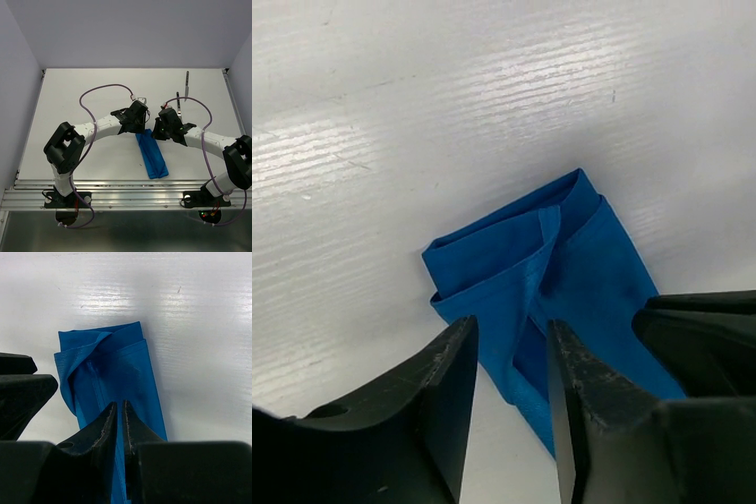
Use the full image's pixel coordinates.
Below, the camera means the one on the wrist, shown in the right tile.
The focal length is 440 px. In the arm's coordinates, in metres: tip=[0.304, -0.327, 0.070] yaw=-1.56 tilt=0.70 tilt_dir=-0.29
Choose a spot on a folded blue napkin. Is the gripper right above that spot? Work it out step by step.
Folded blue napkin: pixel (570, 265)
Spot straight below the gripper: (494, 301)
Offset right in the picture ≈ 0.036 m
Offset up in the picture ≈ 0.011 m
Picture right, in the arm's axes = (cos(yaw), sin(yaw)) = (cos(-1.56), sin(-1.56)) = (0.011, -1.000)
Picture up, in the arm's axes = (-sin(yaw), cos(yaw)) = (1.000, 0.011)
Move = offset right × picture right + offset up × picture up = 0.036 × (0.011, -1.000) + 0.011 × (1.000, 0.011) = (0.011, -0.036) m
New position = tip + move = (0.304, -0.327) + (0.011, -0.036) = (0.315, -0.363) m
Distance to move = √(0.011² + (-0.036)²) = 0.038 m
Lined up (within 0.02 m)? 0.038 ≥ 0.02, so no
